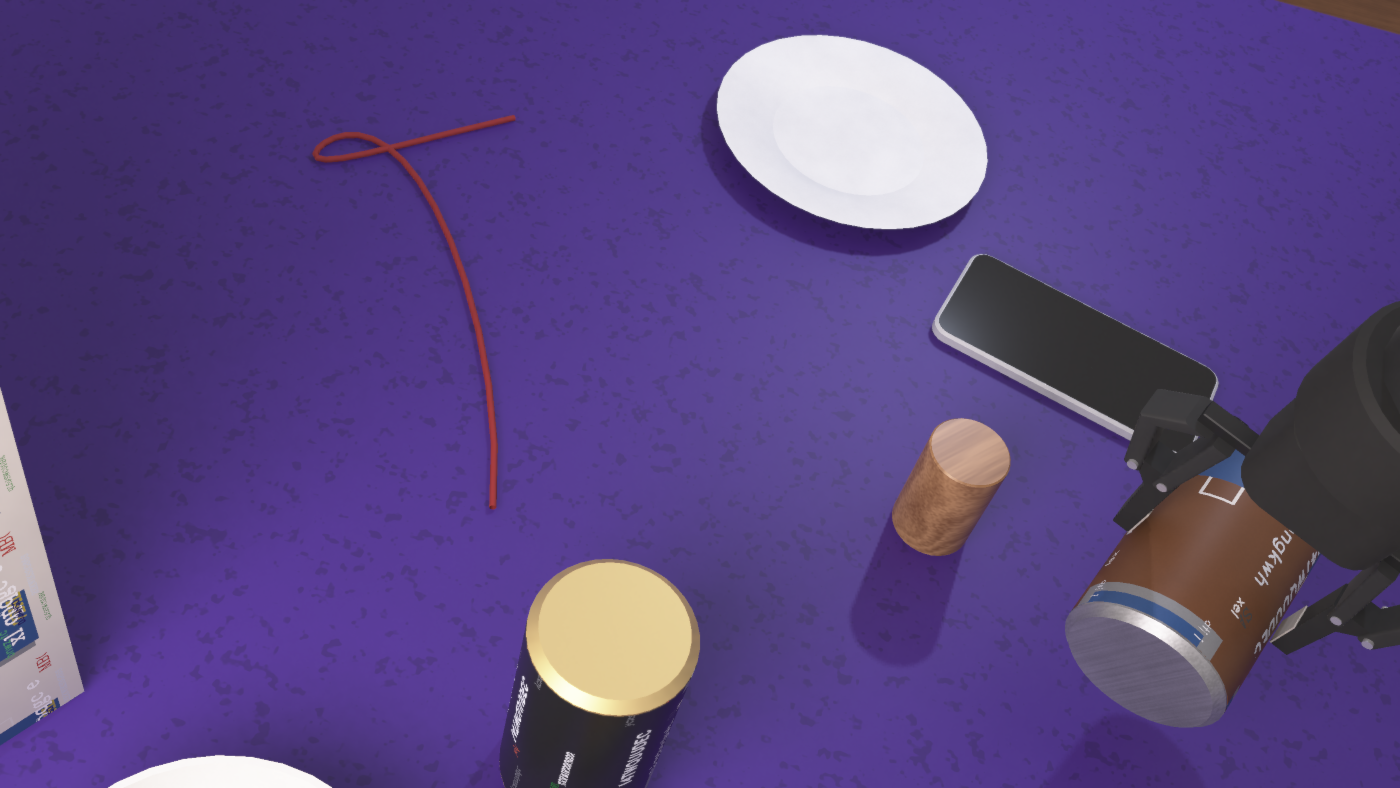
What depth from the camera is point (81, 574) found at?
667 millimetres

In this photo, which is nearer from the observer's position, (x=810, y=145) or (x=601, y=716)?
(x=601, y=716)

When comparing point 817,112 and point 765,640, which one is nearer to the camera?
point 765,640

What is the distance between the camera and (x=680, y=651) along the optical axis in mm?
562

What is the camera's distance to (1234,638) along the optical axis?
0.618m

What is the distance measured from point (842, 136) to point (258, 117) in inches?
13.80

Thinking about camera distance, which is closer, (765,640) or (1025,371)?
(765,640)

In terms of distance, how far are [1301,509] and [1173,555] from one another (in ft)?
0.285

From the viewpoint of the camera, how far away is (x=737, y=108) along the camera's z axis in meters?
0.924

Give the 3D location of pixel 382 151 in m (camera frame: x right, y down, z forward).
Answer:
(-0.181, -0.138, 0.858)

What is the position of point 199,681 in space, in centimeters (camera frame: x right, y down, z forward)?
(-21.5, 12.4, 64.7)

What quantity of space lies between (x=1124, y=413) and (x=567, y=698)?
0.419 metres

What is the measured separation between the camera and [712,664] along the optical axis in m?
0.700

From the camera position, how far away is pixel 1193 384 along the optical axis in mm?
860

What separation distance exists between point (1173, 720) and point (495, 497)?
326mm

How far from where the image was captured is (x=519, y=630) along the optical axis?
69.1 cm

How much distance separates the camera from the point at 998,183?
0.947 meters

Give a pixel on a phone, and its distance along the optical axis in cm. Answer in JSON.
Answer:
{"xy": [1065, 348], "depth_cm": 85.8}
